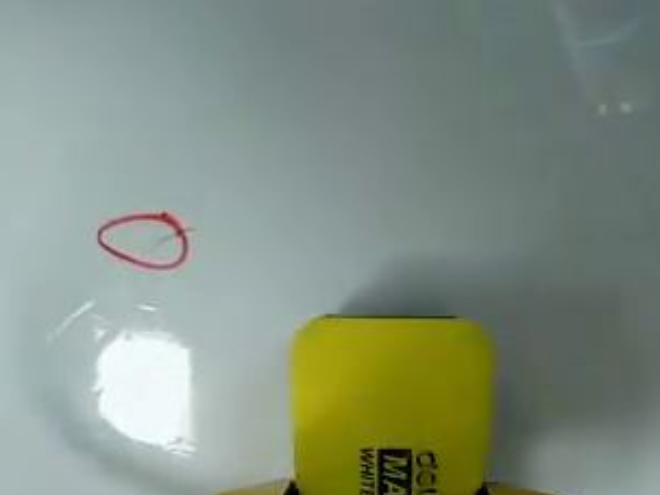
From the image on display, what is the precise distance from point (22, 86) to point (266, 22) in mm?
117

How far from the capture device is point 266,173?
150 mm

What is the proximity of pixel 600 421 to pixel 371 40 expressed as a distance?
157mm

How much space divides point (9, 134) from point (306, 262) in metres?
0.15

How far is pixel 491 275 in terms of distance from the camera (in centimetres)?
14.0

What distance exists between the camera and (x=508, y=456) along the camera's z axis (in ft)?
0.45

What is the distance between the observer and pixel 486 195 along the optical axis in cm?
14.2

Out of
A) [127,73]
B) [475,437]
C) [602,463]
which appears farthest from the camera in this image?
[127,73]

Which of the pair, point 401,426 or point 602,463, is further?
point 602,463

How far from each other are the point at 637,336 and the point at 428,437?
0.09 metres

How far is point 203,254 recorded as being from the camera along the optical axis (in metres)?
0.15

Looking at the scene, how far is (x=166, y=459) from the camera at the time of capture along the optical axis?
0.489ft

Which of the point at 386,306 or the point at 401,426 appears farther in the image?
the point at 386,306

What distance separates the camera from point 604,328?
13.5cm

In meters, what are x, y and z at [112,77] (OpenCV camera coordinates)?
(-0.087, -0.068, 0.159)

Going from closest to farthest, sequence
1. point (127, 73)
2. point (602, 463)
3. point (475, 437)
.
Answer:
point (475, 437)
point (602, 463)
point (127, 73)

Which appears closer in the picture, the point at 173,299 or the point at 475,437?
the point at 475,437

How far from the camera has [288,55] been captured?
151mm

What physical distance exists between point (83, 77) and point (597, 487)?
0.26m

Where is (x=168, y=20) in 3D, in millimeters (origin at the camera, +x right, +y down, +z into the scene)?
(-65, -89, 158)

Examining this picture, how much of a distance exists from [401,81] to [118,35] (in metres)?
0.12

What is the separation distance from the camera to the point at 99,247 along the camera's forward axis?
0.15 meters

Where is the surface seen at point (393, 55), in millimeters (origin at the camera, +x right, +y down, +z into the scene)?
(20, -66, 147)
